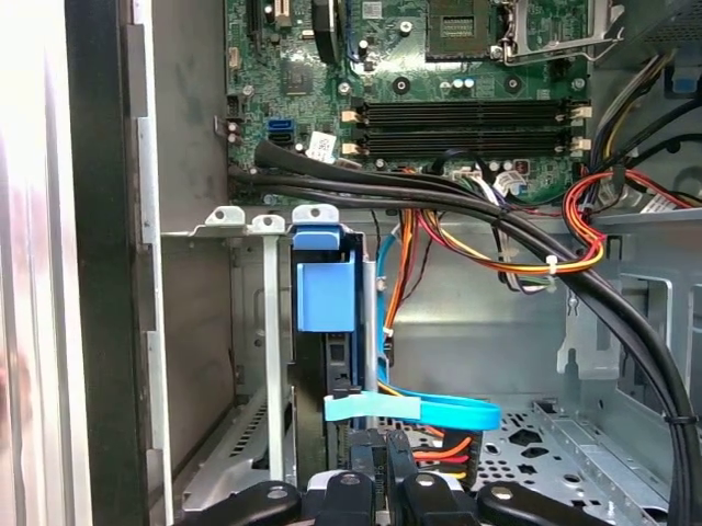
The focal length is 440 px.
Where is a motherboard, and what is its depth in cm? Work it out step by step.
Location: (376, 84)
Edge pixels: (228, 101), (586, 101)
Size in the image = 586 − 228 = 358 px
Real size ≈ 23.6 cm
Distance = focal length × real size ÷ size in the image = 440 × 23.6 ÷ 358 = 29.0 cm
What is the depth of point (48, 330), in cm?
33.6
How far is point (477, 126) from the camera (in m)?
0.291
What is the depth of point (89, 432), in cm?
15.3
